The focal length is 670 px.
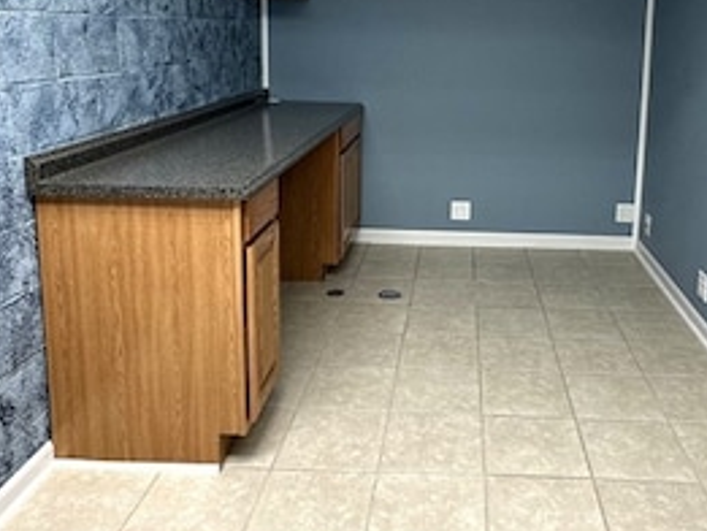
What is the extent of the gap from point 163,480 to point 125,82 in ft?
4.41

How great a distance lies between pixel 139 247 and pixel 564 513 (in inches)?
57.3

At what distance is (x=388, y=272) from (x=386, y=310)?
0.53 meters

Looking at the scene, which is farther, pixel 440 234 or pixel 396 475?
pixel 440 234

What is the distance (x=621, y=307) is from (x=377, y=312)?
124 centimetres

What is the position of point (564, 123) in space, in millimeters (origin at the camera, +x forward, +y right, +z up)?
(3977, 1338, 900)

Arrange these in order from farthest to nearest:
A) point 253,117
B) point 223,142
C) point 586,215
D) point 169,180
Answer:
point 586,215, point 253,117, point 223,142, point 169,180

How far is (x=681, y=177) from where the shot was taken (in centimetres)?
329

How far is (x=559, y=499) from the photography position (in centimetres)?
211

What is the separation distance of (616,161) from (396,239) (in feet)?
4.89

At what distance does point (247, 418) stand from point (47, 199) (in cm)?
89

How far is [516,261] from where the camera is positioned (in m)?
4.06

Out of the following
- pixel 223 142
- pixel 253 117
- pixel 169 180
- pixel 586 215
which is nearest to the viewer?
pixel 169 180

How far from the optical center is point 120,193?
6.67ft

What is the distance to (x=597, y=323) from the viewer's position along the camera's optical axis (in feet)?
10.6

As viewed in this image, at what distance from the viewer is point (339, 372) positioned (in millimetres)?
2881

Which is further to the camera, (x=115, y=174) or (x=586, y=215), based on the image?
(x=586, y=215)

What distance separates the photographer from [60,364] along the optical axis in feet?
7.49

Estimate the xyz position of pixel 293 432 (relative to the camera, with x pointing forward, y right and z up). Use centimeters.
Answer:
(251, -17, -53)

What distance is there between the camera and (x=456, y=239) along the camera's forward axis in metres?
4.35

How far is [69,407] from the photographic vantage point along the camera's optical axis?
91.7 inches

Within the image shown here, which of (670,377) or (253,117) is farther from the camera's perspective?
(253,117)

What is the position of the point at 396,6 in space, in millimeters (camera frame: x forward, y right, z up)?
(3914, 277, 1605)
